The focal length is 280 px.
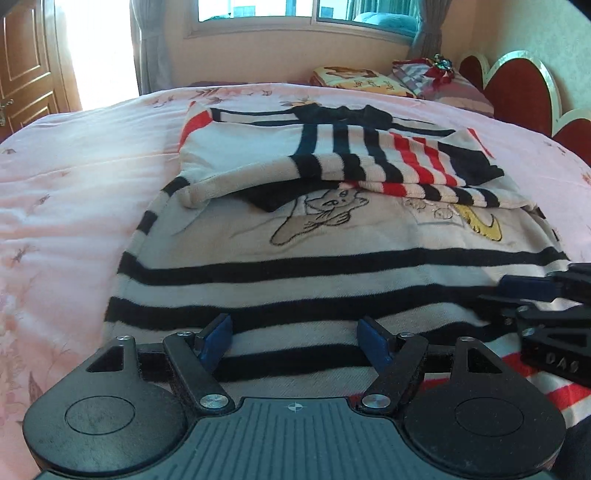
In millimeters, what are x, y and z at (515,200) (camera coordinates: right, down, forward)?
(253, -63, 239)

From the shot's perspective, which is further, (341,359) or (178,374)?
(341,359)

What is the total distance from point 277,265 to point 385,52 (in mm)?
2060

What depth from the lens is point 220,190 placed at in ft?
0.669

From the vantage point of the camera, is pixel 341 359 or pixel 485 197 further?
pixel 485 197

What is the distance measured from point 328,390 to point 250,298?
0.237 feet

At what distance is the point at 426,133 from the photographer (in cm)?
36.6

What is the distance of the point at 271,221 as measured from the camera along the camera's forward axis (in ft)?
0.706

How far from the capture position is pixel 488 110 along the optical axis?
1.076 meters

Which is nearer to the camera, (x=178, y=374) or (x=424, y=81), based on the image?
(x=178, y=374)

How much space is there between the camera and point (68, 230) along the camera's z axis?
20.3 centimetres

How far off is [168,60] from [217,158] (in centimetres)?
186.3

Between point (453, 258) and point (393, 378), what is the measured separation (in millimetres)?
160

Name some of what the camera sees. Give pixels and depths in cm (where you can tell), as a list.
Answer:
- red headboard [517, 92]
- folded blanket [360, 79]: 128.8 cm
- pink bedspread [74, 192]: 24.4 cm
- window [295, 11]

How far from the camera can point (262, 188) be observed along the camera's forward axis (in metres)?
0.226

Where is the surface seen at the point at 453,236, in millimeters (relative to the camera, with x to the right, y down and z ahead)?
(137, -17, 212)

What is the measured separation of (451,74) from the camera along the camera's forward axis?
1090mm

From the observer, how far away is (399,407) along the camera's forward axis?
0.061 metres
